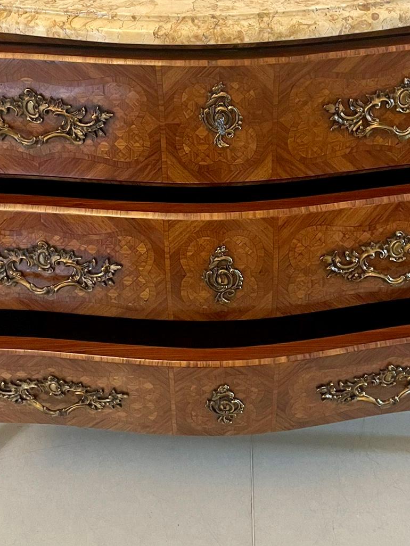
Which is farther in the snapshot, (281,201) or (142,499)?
(142,499)

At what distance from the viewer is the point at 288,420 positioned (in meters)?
1.51

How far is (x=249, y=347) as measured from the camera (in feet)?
4.69

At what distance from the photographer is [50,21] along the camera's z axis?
3.59 feet

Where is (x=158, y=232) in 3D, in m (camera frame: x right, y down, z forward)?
(-0.07, -0.07, 1.29)

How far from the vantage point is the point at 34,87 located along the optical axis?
119 centimetres

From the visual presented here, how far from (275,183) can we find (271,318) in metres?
0.30

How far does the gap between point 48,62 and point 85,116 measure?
10cm

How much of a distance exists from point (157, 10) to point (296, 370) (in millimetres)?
665

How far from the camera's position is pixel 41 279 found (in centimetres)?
137

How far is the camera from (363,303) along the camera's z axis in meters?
1.44

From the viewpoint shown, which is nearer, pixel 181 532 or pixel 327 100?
pixel 327 100

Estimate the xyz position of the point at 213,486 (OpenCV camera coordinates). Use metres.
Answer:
(0.02, 0.43, 1.65)

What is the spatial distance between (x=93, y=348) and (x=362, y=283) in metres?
0.48

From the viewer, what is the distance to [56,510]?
5.28 ft

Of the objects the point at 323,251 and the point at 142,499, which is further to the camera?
the point at 142,499

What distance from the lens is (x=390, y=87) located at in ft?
3.96

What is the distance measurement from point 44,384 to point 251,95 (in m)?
0.66

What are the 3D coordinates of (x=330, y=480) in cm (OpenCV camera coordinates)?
(25, 42, 165)

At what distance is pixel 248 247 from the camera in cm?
131

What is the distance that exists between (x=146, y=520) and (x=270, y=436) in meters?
0.33
